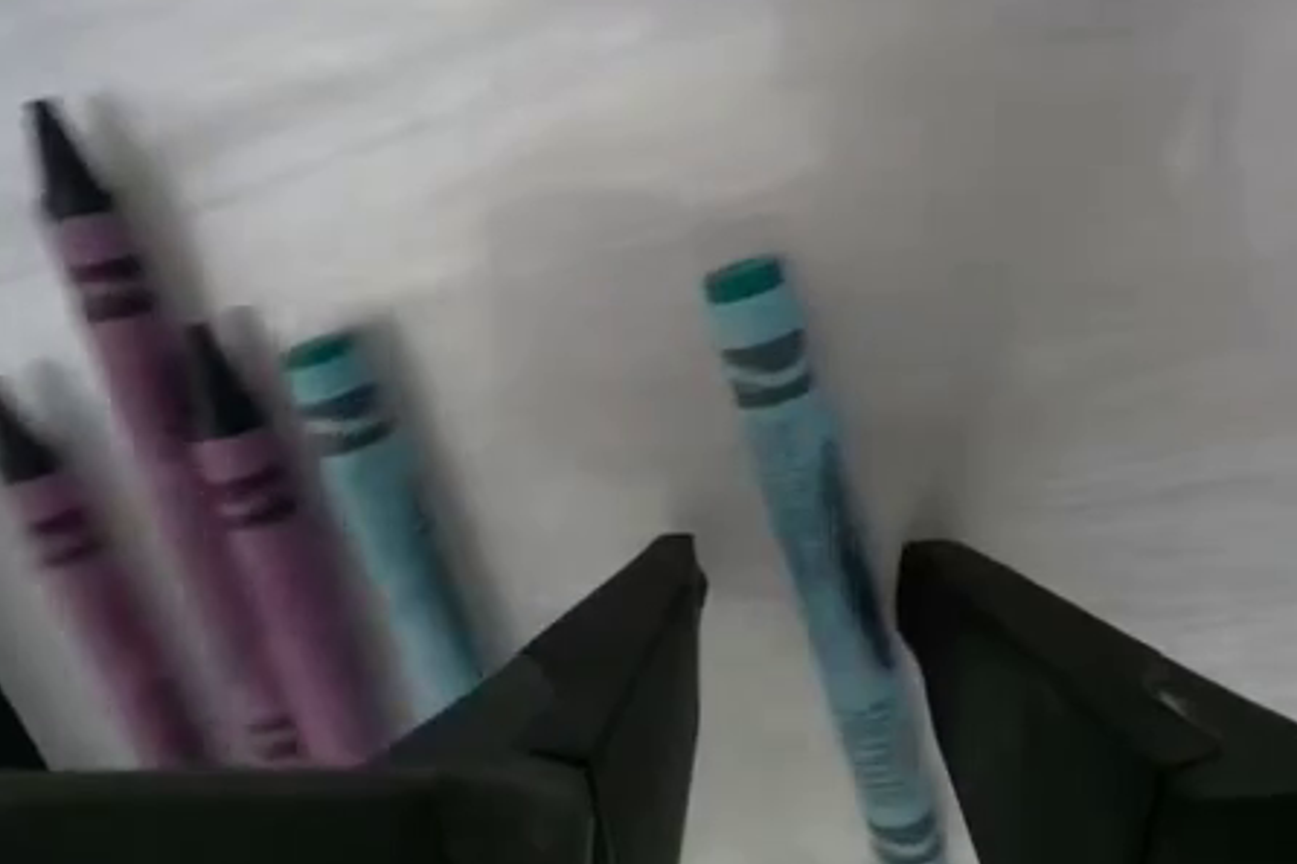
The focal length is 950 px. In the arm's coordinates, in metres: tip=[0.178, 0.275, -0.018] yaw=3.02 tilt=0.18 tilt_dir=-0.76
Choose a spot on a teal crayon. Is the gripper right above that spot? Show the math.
Teal crayon: at (818, 548)
Spot straight below the gripper: (811, 584)
Error right in the picture ≈ 0.001 m
Error up in the picture ≈ 0.004 m
Picture right, in the arm's axes = (cos(yaw), sin(yaw)) = (cos(3.02), sin(3.02)) = (-0.993, 0.121)
Picture up, in the arm's axes = (-sin(yaw), cos(yaw)) = (-0.121, -0.993)
Move = error right × picture right + error up × picture up = 0.001 × (-0.993, 0.121) + 0.004 × (-0.121, -0.993) = (-0.001, -0.004) m
New position = tip + move = (0.178, 0.275) + (-0.001, -0.004) = (0.177, 0.271) m
Length of the move = √((-0.001)² + (-0.004)²) = 0.004 m
Lined up (within 0.02 m)? 0.004 < 0.02, so yes
